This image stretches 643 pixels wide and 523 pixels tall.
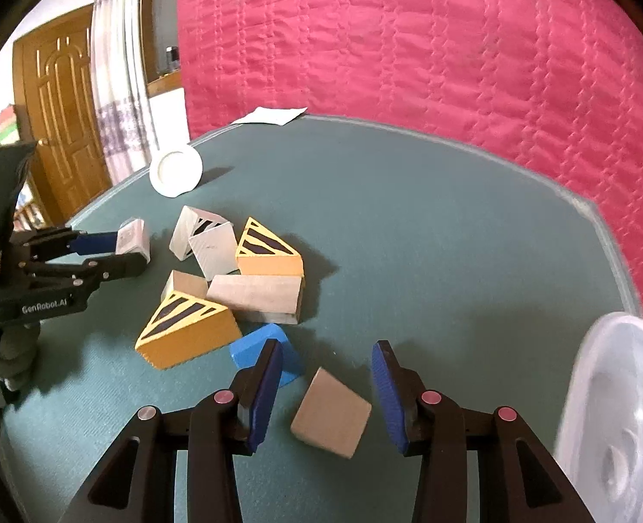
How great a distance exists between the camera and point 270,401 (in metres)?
0.086

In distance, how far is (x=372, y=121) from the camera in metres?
0.472

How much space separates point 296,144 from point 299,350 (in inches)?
12.97

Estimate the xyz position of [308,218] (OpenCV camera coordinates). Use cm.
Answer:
(-1.2, -3.7, 23.1)

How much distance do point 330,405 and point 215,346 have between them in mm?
74

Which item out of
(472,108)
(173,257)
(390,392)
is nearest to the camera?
(390,392)

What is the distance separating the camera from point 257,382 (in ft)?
0.270

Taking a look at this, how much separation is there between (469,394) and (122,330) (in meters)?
0.229

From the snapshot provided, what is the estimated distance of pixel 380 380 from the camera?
0.096m

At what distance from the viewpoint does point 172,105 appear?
1295mm

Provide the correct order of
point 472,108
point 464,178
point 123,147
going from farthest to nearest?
point 123,147
point 472,108
point 464,178

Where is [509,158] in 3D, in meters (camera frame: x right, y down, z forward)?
(0.361, -0.207, 0.391)

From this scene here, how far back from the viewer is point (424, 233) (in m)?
0.212

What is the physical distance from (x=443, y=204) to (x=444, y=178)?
0.216 feet

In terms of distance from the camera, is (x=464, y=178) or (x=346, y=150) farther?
(x=346, y=150)

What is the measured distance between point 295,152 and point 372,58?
302 mm

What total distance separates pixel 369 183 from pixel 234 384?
0.247 metres

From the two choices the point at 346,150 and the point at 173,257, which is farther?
the point at 346,150

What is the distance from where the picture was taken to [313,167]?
1.018 ft

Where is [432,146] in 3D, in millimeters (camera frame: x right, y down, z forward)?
(177, -188, 375)

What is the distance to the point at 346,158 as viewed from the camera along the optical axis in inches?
12.95

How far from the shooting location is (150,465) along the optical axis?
41mm

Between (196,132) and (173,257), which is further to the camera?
(196,132)
